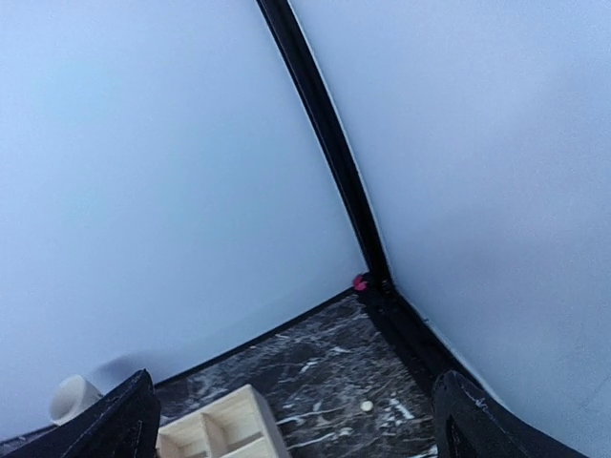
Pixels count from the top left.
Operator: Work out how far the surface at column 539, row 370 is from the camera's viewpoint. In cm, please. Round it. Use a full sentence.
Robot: In camera coordinates, the surface at column 539, row 370 has a depth of 22 cm.
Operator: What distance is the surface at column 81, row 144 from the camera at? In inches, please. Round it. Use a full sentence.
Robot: The z-distance from the camera to the surface at column 81, row 144 is 14 in.
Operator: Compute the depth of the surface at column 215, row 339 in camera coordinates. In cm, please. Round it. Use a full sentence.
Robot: The depth of the surface at column 215, row 339 is 54 cm.
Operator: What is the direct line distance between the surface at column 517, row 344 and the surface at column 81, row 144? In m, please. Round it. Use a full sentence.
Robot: The distance of the surface at column 517, row 344 from the surface at column 81, row 144 is about 0.55 m.
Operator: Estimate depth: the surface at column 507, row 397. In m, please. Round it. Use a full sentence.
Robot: The surface at column 507, row 397 lies at roughly 0.29 m from the camera.
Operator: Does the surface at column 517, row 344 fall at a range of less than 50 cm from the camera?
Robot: Yep
